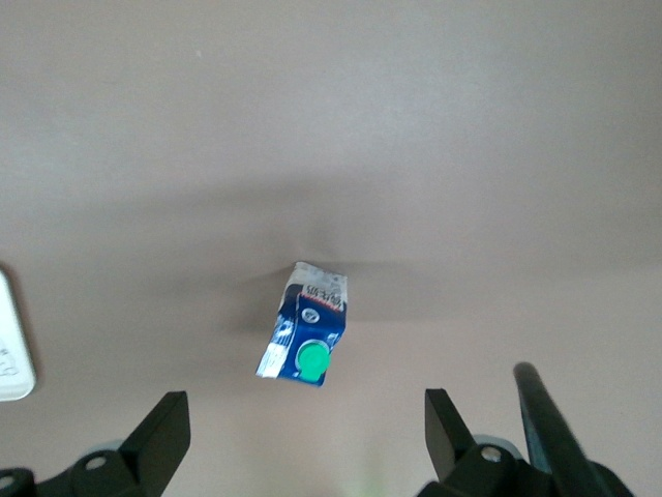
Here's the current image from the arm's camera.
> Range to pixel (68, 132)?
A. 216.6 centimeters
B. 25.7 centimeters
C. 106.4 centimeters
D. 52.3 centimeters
D. 52.3 centimeters
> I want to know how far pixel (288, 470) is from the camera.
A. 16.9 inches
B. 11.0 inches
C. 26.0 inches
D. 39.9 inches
C. 26.0 inches
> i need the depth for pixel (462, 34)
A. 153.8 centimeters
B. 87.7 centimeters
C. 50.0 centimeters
C. 50.0 centimeters
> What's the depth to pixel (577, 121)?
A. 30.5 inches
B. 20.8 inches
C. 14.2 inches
B. 20.8 inches
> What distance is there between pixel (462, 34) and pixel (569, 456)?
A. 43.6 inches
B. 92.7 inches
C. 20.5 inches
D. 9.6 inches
C. 20.5 inches
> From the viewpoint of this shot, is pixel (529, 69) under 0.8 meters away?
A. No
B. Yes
B. Yes
